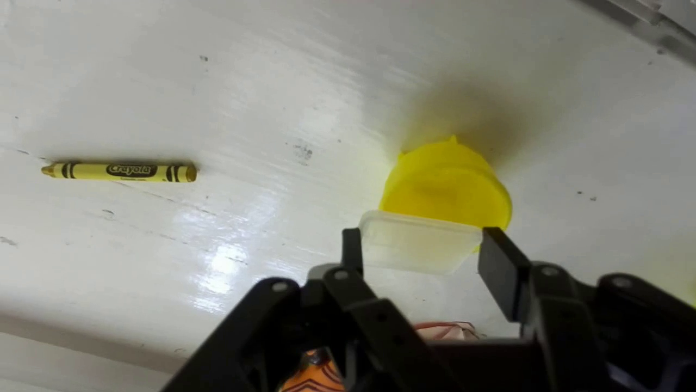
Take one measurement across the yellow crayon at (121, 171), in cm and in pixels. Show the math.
Actual size ~ 8.8 cm
Opposite edges: (41, 170), (197, 172)
Apparent size = sqrt((197 - 41)**2 + (172 - 170)**2) = 156 px
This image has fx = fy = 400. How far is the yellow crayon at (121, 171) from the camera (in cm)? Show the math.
Distance = focal length * actual size / apparent size = 400 * 8.8 / 156 = 22.6 cm
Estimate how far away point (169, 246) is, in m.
0.269
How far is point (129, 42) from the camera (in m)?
0.173
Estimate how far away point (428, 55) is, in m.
0.165
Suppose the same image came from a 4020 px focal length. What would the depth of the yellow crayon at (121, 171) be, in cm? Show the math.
Distance = focal length * actual size / apparent size = 4020 * 8.8 / 156 = 226.8 cm
